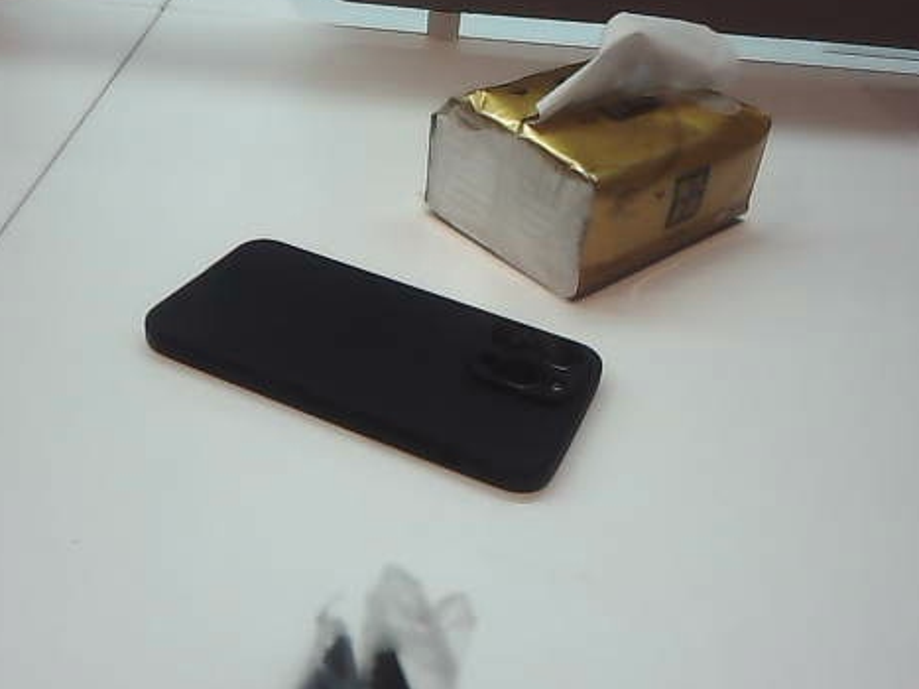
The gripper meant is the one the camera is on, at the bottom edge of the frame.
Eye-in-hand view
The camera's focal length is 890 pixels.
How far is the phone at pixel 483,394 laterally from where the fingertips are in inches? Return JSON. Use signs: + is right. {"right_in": 0.8}
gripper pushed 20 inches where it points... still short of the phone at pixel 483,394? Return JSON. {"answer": false}
